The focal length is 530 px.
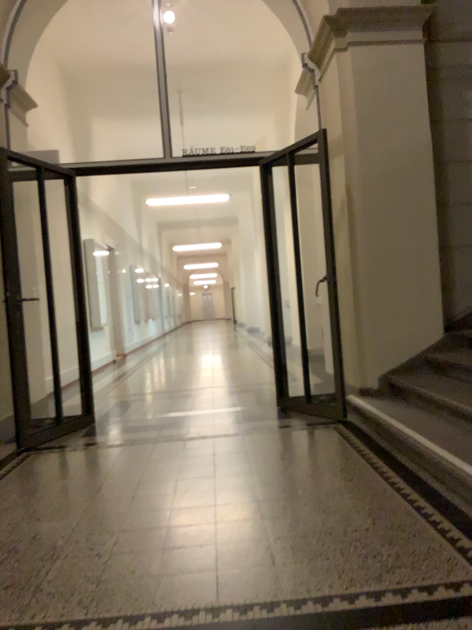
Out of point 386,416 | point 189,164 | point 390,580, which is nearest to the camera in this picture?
point 390,580

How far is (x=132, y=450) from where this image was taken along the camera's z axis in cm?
341

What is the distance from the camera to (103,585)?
1.75 metres

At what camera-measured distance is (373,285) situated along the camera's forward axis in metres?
4.02

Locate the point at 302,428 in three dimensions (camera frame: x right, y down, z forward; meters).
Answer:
(0.45, 0.80, 3.66)

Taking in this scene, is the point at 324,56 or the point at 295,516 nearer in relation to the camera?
the point at 295,516

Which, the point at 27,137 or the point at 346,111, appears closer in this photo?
the point at 346,111

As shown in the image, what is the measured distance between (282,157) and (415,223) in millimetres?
1182

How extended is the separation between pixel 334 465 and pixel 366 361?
1401mm

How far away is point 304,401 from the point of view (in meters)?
4.25

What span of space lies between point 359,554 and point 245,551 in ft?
1.32

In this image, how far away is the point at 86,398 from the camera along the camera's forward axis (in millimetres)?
4113

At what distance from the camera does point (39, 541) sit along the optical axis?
214 cm

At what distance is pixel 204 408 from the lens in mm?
4449

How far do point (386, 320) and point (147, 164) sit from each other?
7.85 ft

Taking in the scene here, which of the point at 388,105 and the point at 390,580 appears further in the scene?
the point at 388,105

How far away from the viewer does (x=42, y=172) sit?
13.1ft

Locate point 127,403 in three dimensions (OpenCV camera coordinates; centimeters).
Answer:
(-100, 83, 484)

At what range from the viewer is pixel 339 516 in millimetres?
2158

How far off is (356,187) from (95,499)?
2.84 m

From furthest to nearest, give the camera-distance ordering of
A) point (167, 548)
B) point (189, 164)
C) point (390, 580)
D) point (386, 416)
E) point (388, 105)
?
1. point (189, 164)
2. point (388, 105)
3. point (386, 416)
4. point (167, 548)
5. point (390, 580)

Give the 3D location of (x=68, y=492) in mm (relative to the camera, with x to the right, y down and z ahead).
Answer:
(-866, 921, 2713)

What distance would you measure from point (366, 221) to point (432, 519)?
246 cm
